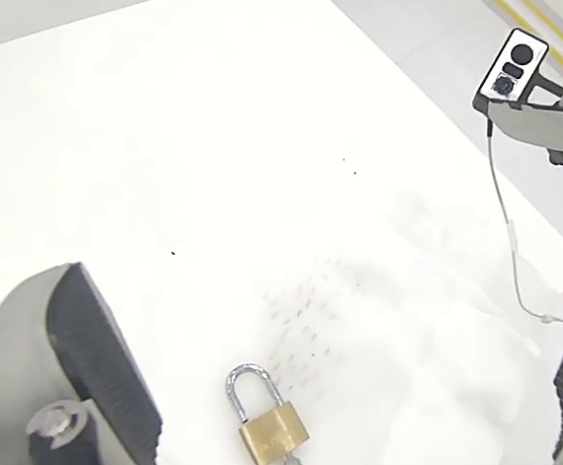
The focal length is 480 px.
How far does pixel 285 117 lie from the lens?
0.538 metres

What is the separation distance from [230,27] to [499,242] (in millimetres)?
415

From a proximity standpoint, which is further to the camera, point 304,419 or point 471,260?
point 471,260

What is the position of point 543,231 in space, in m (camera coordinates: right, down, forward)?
(0.371, -0.004, 0.626)

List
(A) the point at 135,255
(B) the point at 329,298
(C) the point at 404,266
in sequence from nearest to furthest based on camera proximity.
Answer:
1. (A) the point at 135,255
2. (B) the point at 329,298
3. (C) the point at 404,266

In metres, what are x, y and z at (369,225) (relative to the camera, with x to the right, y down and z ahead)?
(0.094, -0.008, 0.501)

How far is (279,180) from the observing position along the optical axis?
1.601ft

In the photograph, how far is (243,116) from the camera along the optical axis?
20.31 inches

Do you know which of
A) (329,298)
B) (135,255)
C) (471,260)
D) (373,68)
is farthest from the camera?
(373,68)

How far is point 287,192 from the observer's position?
485mm

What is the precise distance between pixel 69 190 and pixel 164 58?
18.7cm

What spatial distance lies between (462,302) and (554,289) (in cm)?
17.7

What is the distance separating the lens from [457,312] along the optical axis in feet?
1.591

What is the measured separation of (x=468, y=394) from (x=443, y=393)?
3.2 cm

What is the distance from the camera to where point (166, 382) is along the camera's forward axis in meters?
0.350

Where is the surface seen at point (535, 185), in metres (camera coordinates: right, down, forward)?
(1.050, -0.206, 1.850)

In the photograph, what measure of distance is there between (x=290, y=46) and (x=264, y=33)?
3.5cm

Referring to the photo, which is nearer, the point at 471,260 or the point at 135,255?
the point at 135,255

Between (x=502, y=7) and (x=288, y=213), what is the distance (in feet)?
9.423

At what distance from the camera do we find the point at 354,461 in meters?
0.364

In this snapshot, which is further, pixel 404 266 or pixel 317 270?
pixel 404 266

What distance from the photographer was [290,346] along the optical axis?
0.397 m

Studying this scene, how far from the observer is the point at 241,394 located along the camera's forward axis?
362 millimetres
